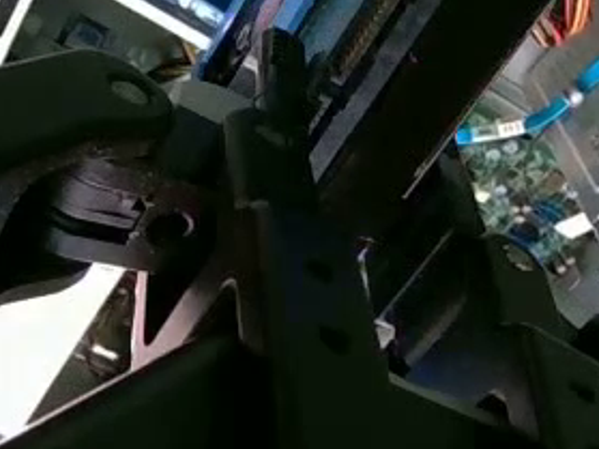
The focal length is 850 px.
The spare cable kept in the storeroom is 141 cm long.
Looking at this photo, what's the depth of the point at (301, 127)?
12.4 centimeters.
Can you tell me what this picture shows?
Dark gripper parts fill much of a tilted close-up view, with a green circuit board, a bright blue cable and some orange and red wires behind them.
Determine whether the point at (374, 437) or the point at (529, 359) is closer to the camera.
The point at (374, 437).
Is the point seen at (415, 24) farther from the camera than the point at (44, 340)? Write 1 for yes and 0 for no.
0
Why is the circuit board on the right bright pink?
It isn't pink; the circuit board on the right is green.
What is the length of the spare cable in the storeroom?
141 cm
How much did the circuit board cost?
The photo can't tell us what the circuit board cost.
